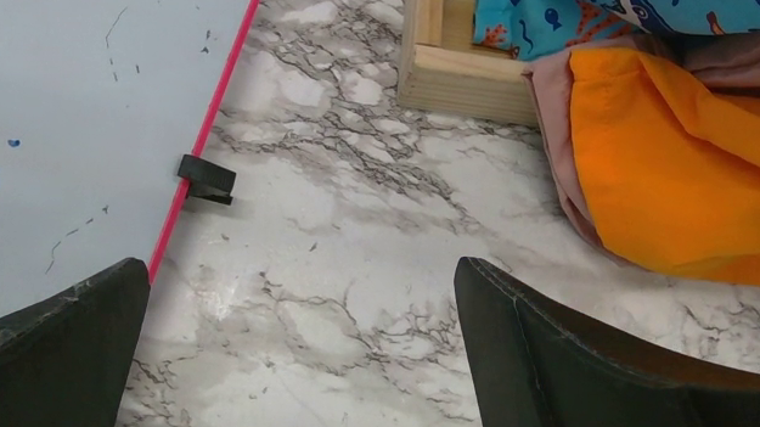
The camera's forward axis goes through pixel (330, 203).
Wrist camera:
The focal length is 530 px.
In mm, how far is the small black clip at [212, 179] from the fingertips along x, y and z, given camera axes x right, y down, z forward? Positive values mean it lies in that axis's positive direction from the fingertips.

[-58, -32, 142]

